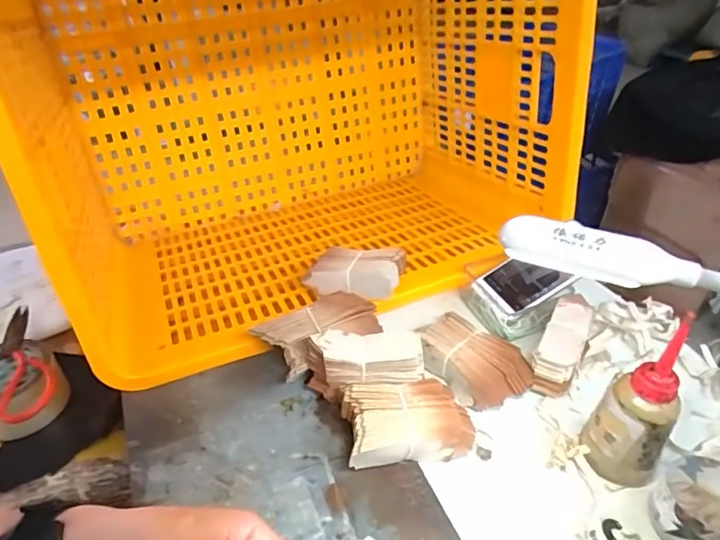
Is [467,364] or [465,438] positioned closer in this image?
[465,438]

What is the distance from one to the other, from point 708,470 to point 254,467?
0.40 metres

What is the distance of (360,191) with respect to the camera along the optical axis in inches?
37.31

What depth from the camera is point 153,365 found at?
21.98 inches

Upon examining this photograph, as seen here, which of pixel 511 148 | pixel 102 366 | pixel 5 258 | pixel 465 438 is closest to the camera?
pixel 465 438

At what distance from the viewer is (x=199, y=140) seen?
82.3cm

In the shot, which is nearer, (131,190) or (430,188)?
(131,190)

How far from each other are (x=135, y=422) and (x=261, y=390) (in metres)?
0.13

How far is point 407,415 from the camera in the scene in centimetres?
48.9

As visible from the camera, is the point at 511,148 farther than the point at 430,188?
No

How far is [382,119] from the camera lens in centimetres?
92.1

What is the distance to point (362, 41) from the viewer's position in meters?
0.84

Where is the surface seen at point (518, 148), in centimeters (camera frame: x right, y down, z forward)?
(22.5, -17.2, 73.9)

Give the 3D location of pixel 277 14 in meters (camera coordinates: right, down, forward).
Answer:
(-0.125, -0.384, 0.780)

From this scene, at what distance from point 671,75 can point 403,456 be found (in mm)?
1410

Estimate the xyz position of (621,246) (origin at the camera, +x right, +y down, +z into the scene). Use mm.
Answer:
(121, -11, 241)

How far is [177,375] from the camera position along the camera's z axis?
560mm

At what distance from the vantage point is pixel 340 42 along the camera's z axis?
833 mm

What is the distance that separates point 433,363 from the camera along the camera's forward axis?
562mm

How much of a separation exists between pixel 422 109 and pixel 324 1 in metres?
0.25

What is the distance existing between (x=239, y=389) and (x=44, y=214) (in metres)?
0.25

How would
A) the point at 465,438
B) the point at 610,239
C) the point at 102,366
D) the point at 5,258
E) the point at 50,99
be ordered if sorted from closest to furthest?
1. the point at 610,239
2. the point at 465,438
3. the point at 102,366
4. the point at 50,99
5. the point at 5,258

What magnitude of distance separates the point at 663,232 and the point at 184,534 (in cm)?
157.5
